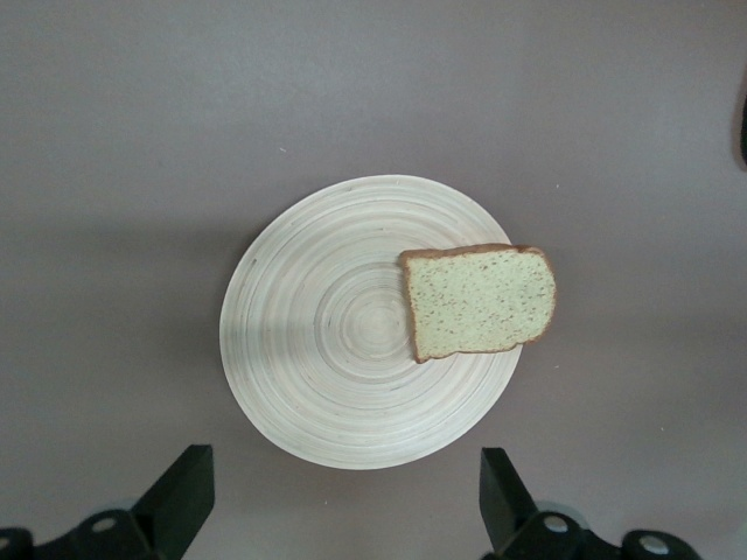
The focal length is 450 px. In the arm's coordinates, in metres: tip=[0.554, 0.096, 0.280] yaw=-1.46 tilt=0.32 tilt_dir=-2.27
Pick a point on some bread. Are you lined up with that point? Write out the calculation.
Bread: pixel (479, 298)
Going straight down, the gripper lands at: (299, 264)
Gap right in the image ~ 0.167 m
Gap up in the image ~ -0.040 m
Image right, in the arm's axes = (cos(yaw), sin(yaw)) = (cos(-1.46), sin(-1.46)) = (0.111, -0.994)
Image up, in the arm's axes = (-sin(yaw), cos(yaw)) = (0.994, 0.111)
Move = gap right * image right + gap up * image up = 0.167 * (0.111, -0.994) + (-0.040) * (0.994, 0.111) = (-0.021, -0.170) m
Goal = tip + move = (0.554, 0.096) + (-0.021, -0.170) = (0.533, -0.074) m
Distance to move = sqrt((-0.021)**2 + (-0.170)**2) = 0.171 m
Lined up (within 0.02 m)? 0.171 >= 0.02, so no
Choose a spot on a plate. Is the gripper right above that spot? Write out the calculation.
Plate: pixel (322, 372)
Going straight down, the gripper lands at: (299, 264)
Gap right in the image ~ 0.014 m
Gap up in the image ~ -0.115 m
Image right, in the arm's axes = (cos(yaw), sin(yaw)) = (cos(-1.46), sin(-1.46)) = (0.111, -0.994)
Image up, in the arm's axes = (-sin(yaw), cos(yaw)) = (0.994, 0.111)
Move = gap right * image right + gap up * image up = 0.014 * (0.111, -0.994) + (-0.115) * (0.994, 0.111) = (-0.113, -0.027) m
Goal = tip + move = (0.554, 0.096) + (-0.113, -0.027) = (0.441, 0.069) m
Distance to move = sqrt((-0.113)**2 + (-0.027)**2) = 0.116 m
Lined up (within 0.02 m)? 0.116 >= 0.02, so no
